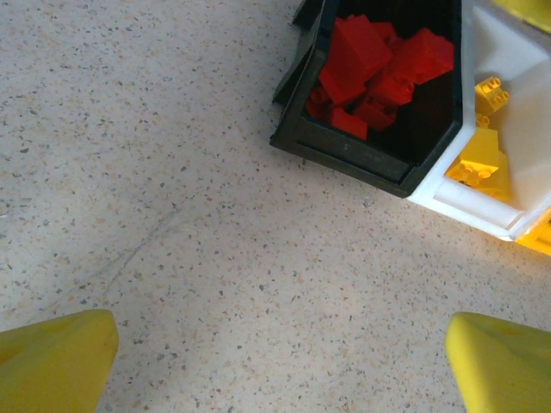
Can you tell me the distance from the gripper's fingers to the black bin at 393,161? About 18.9 cm.
What move in the gripper's own frame would carry the fingertips to the white container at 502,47? Right by 20.8 cm, up by 6.4 cm, forward by 28.4 cm.
Specify the displacement of the fingertips to the yellow lego at 491,98, resolved along the gripper's left-right, up-down and forward-back axes. Right by 20.6 cm, up by 1.9 cm, forward by 27.5 cm.
